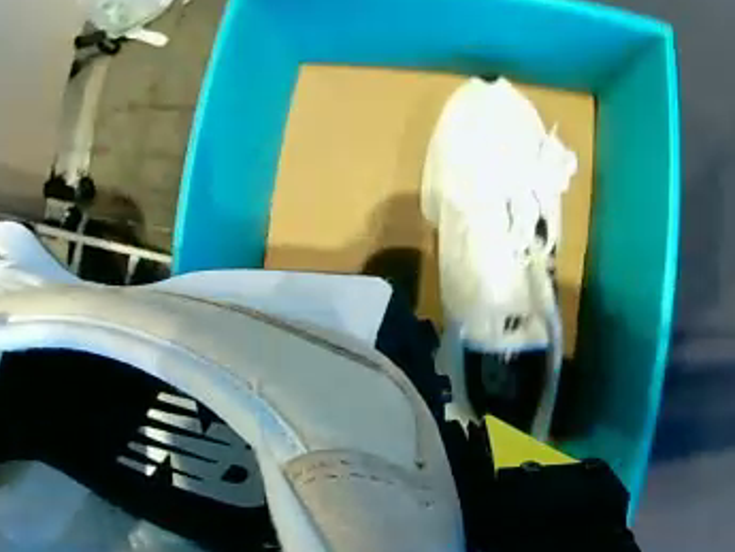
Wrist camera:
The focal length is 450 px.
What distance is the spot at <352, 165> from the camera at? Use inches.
14.9
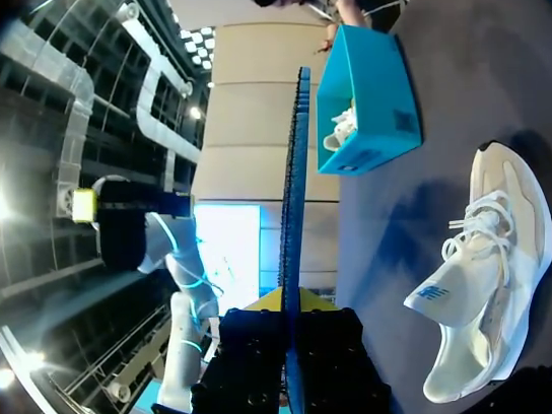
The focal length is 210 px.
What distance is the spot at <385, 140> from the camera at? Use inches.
13.4
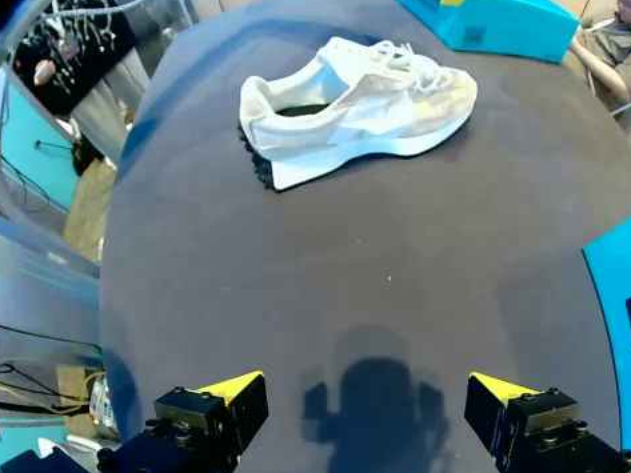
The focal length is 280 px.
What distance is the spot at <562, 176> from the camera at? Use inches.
10.4
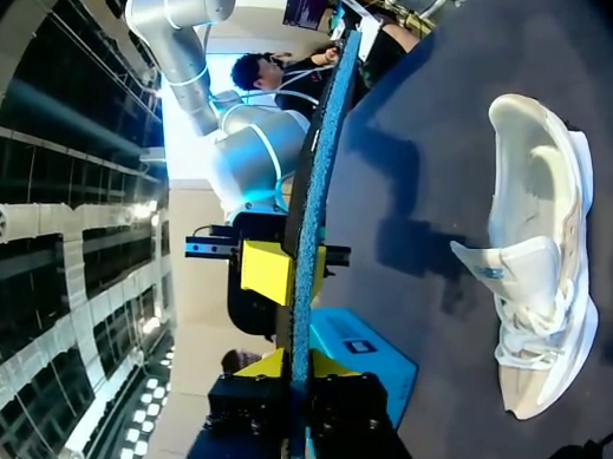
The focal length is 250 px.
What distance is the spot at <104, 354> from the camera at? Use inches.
141.5
